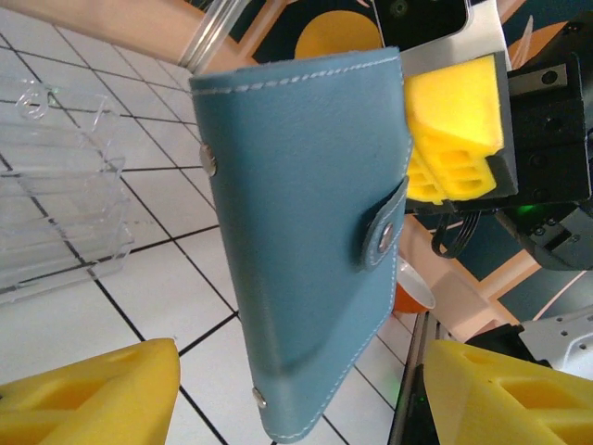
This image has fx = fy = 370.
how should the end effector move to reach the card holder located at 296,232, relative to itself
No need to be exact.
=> 0 centimeters left / 3 centimeters up / 1 centimeter forward.
